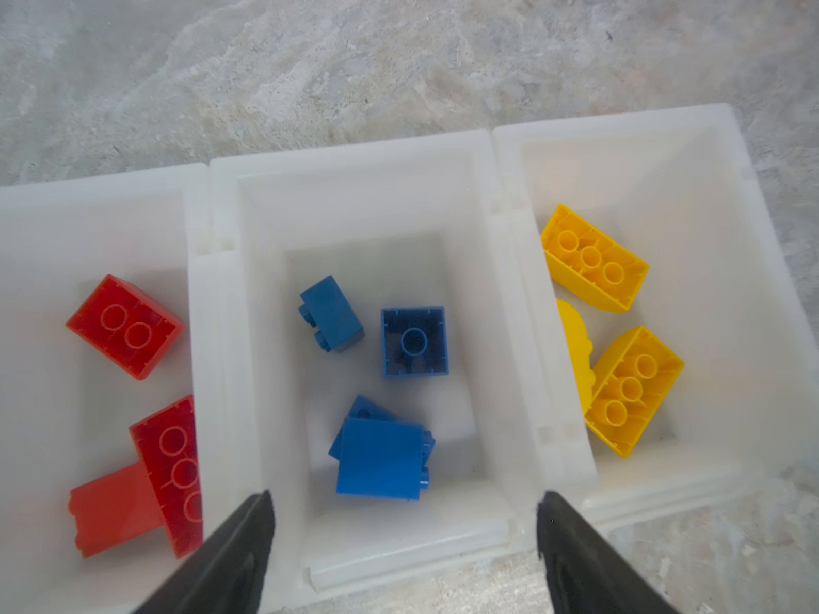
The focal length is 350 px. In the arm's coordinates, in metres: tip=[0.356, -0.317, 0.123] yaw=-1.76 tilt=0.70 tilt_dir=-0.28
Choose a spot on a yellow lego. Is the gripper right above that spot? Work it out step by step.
Yellow lego: at (593, 267)
Where the gripper would land: (396, 460)
Gap right in the image ≈ 0.116 m
Gap up in the image ≈ 0.095 m
Image right, in the arm's axes = (cos(yaw), sin(yaw)) = (cos(-1.76), sin(-1.76)) = (-0.188, -0.982)
Image up, in the arm's axes = (-sin(yaw), cos(yaw)) = (0.982, -0.188)
Move = gap right × image right + gap up × image up = 0.116 × (-0.188, -0.982) + 0.095 × (0.982, -0.188) = (0.071, -0.132) m
New position = tip + move = (0.356, -0.317) + (0.071, -0.132) = (0.427, -0.449) m
Length of the move = √(0.071² + (-0.132)²) = 0.150 m
Lined up (within 0.02 m)? 0.150 ≥ 0.02, so no
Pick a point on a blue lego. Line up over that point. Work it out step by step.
Blue lego: at (325, 309)
Where the gripper would land: (396, 460)
Gap right in the image ≈ -0.036 m
Gap up in the image ≈ 0.066 m
Image right, in the arm's axes = (cos(yaw), sin(yaw)) = (cos(-1.76), sin(-1.76)) = (-0.188, -0.982)
Image up, in the arm's axes = (-sin(yaw), cos(yaw)) = (0.982, -0.188)
Move = gap right × image right + gap up × image up = -0.036 × (-0.188, -0.982) + 0.066 × (0.982, -0.188) = (0.072, 0.023) m
New position = tip + move = (0.356, -0.317) + (0.072, 0.023) = (0.428, -0.294) m
Length of the move = √(0.072² + 0.023²) = 0.076 m
Lined up already (within 0.02 m)? 0.076 ≥ 0.02, so no
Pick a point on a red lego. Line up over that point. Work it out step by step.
Red lego: at (122, 322)
Where the gripper would land: (396, 460)
Gap right in the image ≈ -0.143 m
Gap up in the image ≈ 0.063 m
Image right, in the arm's axes = (cos(yaw), sin(yaw)) = (cos(-1.76), sin(-1.76)) = (-0.188, -0.982)
Image up, in the arm's axes = (-sin(yaw), cos(yaw)) = (0.982, -0.188)
Move = gap right × image right + gap up × image up = -0.143 × (-0.188, -0.982) + 0.063 × (0.982, -0.188) = (0.089, 0.129) m
New position = tip + move = (0.356, -0.317) + (0.089, 0.129) = (0.445, -0.188) m
Length of the move = √(0.089² + 0.129²) = 0.157 m
Lined up already (within 0.02 m)? 0.157 ≥ 0.02, so no
